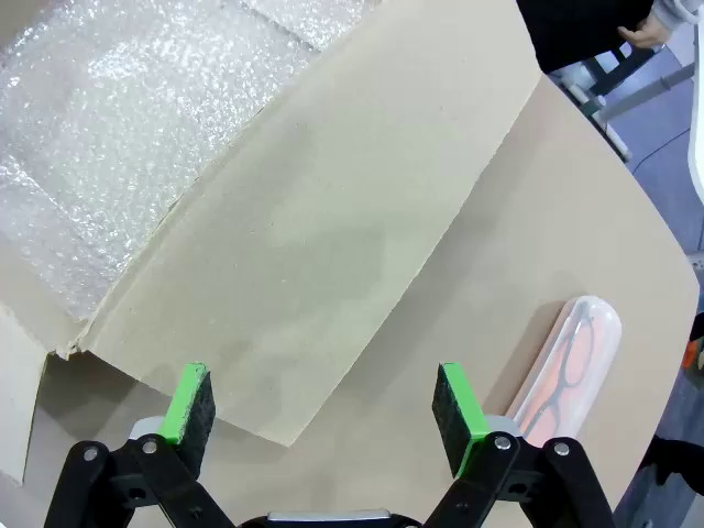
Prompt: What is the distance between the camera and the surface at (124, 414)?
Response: around 205 mm

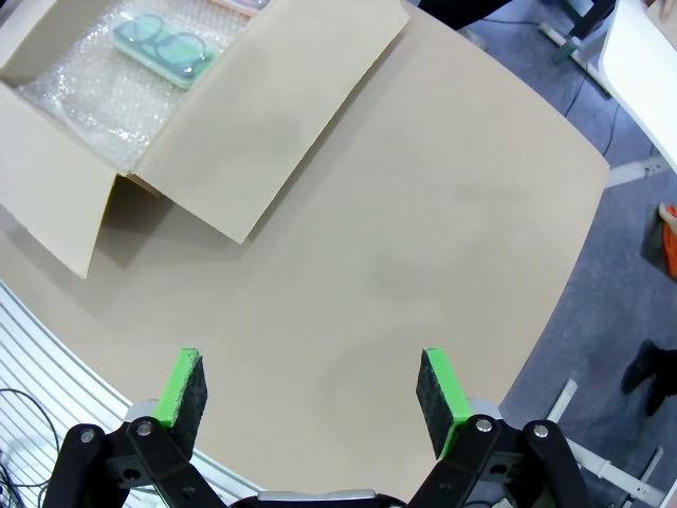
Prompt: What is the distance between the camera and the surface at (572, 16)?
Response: around 1434 mm

